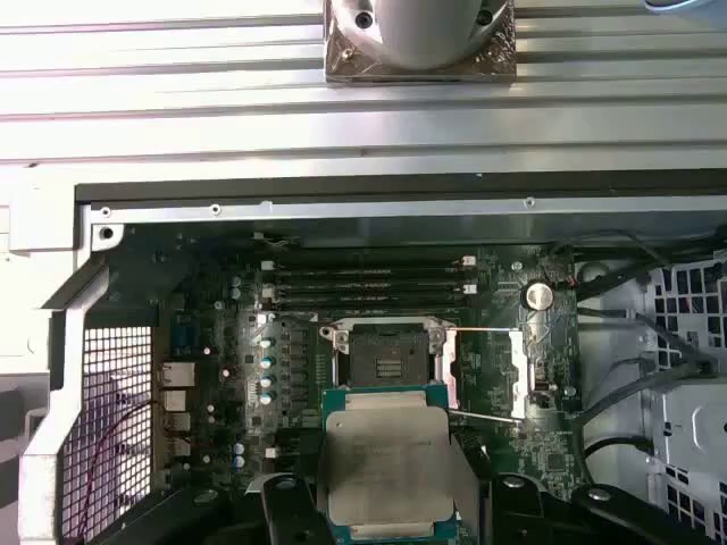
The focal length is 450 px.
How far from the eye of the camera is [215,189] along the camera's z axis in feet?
0.66

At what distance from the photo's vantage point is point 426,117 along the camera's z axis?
377mm

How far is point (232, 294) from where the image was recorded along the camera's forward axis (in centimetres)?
34.0

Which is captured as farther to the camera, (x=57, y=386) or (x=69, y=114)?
(x=69, y=114)

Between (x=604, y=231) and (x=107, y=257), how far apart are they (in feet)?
0.98

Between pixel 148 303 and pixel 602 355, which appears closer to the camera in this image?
pixel 148 303

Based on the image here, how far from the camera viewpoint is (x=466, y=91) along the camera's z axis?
37.7 cm

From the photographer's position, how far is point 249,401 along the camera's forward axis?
0.34m

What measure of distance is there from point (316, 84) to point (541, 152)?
0.646 feet

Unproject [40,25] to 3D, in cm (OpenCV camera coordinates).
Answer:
(-27.7, -21.8, 38.6)

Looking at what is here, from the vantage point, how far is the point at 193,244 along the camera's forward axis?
1.001ft

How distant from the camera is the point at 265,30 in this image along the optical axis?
1.277 feet

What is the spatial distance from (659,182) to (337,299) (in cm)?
21.7

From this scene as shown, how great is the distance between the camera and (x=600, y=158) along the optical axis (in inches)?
14.33

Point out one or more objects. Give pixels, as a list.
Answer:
- thin wire locking lever [486,417]

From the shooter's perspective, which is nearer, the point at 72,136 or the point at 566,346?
the point at 566,346

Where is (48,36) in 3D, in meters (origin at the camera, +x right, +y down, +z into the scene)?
(-0.270, -0.208, 0.385)

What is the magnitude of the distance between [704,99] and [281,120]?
349 mm
